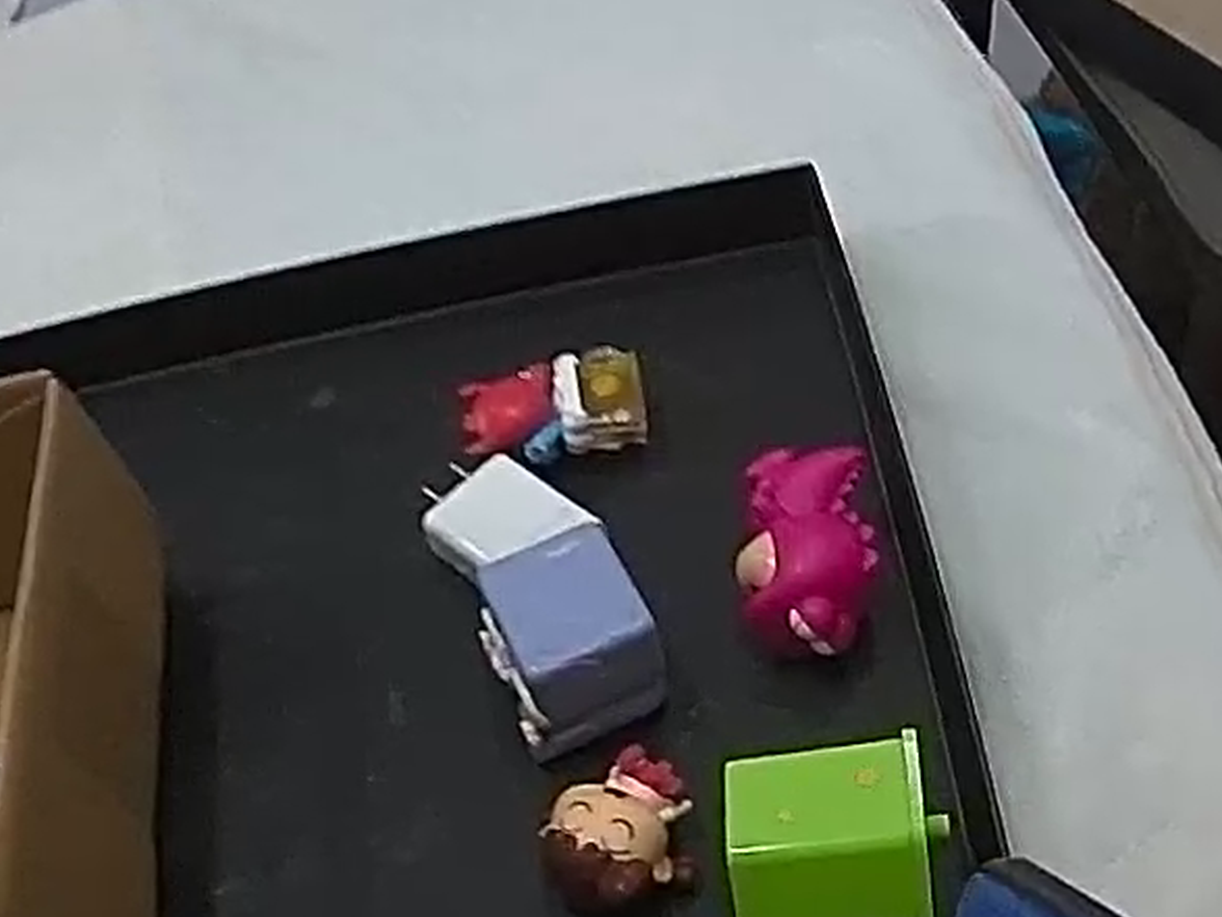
Prompt: To push the pink dinosaur off the farther of the photo's left and right edges, which side of it do I poke, right or left?
Response: right

Prompt: Mirror the photo across its vertical centre line. From the pink dinosaur, which way is the white charger now, right or left?
Response: right

Prompt: In which direction, leftward or rightward from the camera, would a sideways sweep of the green cube located at x=828, y=841 bring it into contact with the doll?
Response: leftward

Prompt: If you edit the photo so the white charger and the green cube located at x=828, y=841 trade places, would the green cube located at x=828, y=841 then be on the right or left of the white charger?
Response: left

Prompt: Scanning the photo from top to bottom, which of the green cube located at x=828, y=841 or the white charger would you reach first?
Response: the white charger

